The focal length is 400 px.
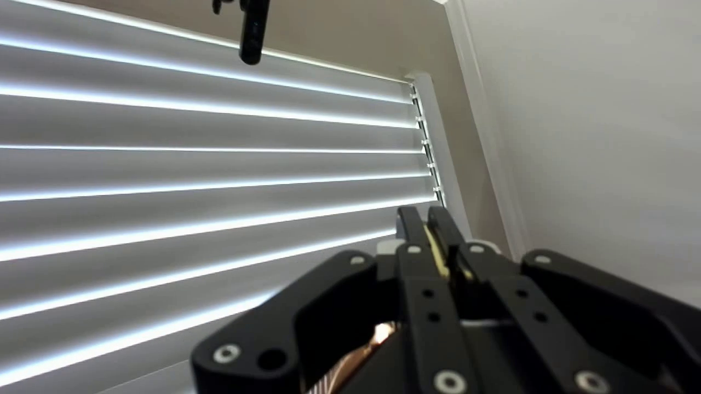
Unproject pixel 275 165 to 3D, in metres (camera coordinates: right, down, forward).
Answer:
(-0.164, -0.069, 0.847)

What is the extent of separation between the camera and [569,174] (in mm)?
1272

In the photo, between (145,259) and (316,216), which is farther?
(316,216)

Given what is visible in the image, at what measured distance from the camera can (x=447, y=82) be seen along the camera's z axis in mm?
1413

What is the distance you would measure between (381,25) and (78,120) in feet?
2.921

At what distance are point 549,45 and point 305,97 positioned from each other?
82.8cm

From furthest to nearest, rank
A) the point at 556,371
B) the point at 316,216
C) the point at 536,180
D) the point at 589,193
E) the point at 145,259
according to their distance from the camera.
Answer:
the point at 536,180, the point at 589,193, the point at 316,216, the point at 145,259, the point at 556,371

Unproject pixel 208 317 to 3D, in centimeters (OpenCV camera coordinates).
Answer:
(-24.6, 20.3, 68.5)

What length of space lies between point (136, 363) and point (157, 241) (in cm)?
18.5

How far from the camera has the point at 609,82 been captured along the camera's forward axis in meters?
1.138

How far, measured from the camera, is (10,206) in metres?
0.538

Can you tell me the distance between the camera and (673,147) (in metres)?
1.033

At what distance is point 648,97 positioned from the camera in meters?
1.064

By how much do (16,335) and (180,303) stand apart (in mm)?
206

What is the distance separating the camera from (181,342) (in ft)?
2.123

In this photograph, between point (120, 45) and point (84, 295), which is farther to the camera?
point (120, 45)

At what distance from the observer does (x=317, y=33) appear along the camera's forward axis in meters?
1.027
